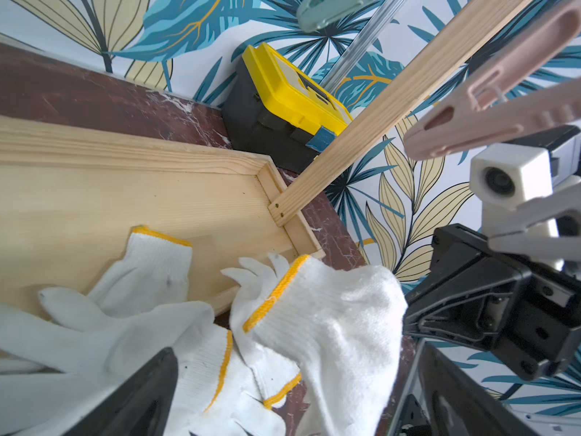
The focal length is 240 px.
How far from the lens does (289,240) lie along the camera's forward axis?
0.50 metres

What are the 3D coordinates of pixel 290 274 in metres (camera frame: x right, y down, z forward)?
(0.000, 0.038, 0.178)

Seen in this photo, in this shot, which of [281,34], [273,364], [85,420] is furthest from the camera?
[281,34]

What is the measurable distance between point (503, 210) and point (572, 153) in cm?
4.5

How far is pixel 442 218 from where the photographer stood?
617 millimetres

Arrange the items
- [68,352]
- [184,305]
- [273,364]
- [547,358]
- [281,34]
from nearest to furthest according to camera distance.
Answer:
[547,358] < [68,352] < [184,305] < [273,364] < [281,34]

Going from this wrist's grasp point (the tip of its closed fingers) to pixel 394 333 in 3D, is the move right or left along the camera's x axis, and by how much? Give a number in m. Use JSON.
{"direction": "right", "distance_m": 0.061}

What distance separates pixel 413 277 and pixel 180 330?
2.091ft

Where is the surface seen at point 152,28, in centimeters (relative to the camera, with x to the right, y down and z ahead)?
(-24.5, -31.7, 44.0)

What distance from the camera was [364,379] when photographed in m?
0.13

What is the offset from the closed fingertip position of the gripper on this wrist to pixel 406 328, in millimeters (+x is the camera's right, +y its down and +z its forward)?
(77, 21, 70)

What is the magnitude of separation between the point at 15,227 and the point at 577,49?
89.8 centimetres

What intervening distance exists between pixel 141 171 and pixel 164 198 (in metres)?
0.05

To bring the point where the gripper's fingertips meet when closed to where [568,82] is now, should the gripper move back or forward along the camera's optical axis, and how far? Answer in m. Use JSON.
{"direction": "back", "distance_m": 0.028}

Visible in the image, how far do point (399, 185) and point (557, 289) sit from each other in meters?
0.56

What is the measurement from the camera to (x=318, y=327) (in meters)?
0.15

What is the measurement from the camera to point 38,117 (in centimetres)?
31.2

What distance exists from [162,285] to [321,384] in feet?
0.72

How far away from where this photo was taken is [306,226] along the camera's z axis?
1.596 feet

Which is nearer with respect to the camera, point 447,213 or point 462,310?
point 462,310

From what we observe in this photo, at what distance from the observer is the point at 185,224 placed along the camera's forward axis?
36.2 cm

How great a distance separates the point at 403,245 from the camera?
68.2 centimetres

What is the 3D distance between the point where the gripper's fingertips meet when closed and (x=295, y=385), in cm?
28.6

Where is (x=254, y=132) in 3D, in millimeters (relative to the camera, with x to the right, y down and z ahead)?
(-71, -162, 496)

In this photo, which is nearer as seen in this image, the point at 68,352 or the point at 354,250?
the point at 68,352

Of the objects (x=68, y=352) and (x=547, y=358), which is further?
(x=68, y=352)

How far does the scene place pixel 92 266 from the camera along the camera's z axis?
0.26 meters
